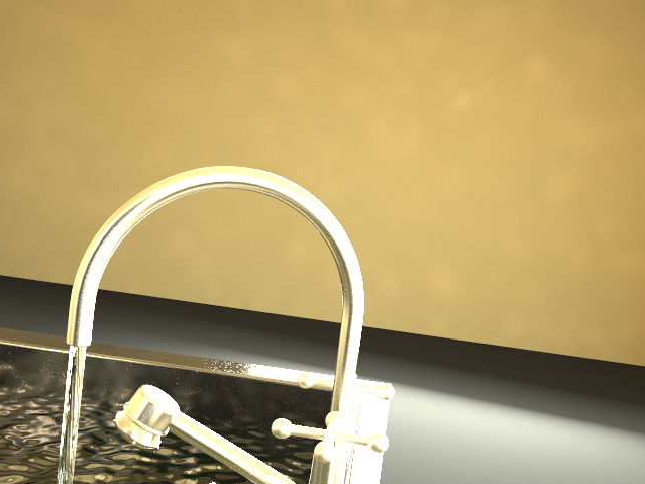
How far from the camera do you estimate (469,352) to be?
18.6 feet

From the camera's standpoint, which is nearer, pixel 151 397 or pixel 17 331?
pixel 151 397

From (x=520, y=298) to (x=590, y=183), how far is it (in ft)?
2.93

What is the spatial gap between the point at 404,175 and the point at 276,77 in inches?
42.1

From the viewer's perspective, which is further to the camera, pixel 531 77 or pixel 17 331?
pixel 531 77

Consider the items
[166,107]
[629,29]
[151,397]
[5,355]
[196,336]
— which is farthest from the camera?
[166,107]

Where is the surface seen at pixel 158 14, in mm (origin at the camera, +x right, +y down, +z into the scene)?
(-1079, -1504, 6006)

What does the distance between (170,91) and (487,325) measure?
2642 millimetres

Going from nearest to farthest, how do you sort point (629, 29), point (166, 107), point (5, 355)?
1. point (5, 355)
2. point (629, 29)
3. point (166, 107)

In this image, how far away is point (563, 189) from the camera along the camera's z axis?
583 cm

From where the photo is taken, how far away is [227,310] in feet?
19.9

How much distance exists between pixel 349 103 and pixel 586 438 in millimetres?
2766

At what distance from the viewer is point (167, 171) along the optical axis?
611 centimetres

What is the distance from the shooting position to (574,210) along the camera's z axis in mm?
5840

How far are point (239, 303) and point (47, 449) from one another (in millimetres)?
4546

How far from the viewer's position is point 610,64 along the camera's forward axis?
225 inches

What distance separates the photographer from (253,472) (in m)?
0.93

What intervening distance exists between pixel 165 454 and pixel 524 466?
7.80 feet

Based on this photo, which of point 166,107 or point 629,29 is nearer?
point 629,29

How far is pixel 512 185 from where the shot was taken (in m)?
5.87

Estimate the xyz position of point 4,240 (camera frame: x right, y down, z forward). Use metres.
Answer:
(-2.17, -0.01, 6.28)

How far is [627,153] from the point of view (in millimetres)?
5764

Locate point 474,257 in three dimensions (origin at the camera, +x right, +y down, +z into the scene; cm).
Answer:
(102, 10, 594)
